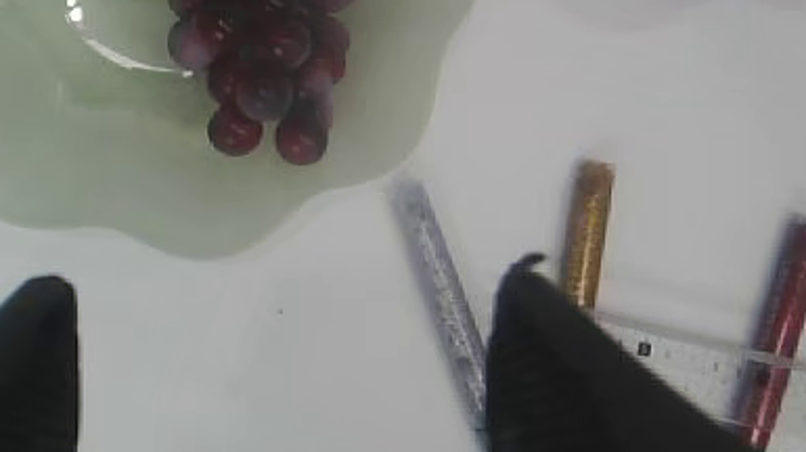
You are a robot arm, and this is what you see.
Does the plate at (59, 109) have to shift right or left so it's in the horizontal middle of the photo?
(A) left
(B) right
(B) right
which way from the grape at (231, 130) are the jaws in the image, right or left?
(A) right
(B) left
(A) right
